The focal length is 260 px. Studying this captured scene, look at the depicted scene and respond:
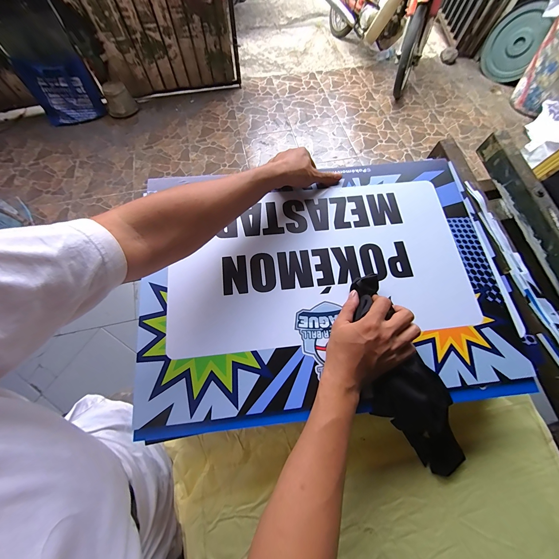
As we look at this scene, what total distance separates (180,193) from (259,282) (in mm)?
178

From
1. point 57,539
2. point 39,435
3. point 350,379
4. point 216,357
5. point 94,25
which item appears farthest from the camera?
point 94,25

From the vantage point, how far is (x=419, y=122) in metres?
2.013

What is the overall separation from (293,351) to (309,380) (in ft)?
0.152

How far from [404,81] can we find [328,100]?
25.12 inches

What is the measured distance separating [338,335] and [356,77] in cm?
274.2

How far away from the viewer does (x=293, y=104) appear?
7.074ft

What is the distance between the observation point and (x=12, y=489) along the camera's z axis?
0.590ft

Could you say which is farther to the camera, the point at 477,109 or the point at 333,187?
the point at 477,109

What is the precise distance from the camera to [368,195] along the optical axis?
488 millimetres

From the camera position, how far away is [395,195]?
1.606ft

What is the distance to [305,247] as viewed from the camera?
44.8 centimetres

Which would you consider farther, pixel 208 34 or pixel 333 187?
pixel 208 34

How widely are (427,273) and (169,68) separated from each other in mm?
2579

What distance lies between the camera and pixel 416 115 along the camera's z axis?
6.706ft

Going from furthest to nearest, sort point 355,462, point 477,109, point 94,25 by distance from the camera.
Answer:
point 477,109, point 94,25, point 355,462

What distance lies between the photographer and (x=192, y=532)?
393 millimetres

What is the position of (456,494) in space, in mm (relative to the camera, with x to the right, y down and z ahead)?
(284, 346, 412)

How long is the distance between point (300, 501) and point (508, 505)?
1.280 ft

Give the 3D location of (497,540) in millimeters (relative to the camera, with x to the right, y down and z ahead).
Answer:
(332, 397, 391)

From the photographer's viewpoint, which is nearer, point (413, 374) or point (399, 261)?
point (413, 374)

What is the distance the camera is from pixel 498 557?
384mm

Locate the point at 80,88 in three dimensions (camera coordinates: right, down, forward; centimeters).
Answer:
(-149.5, -142.8, 192.2)
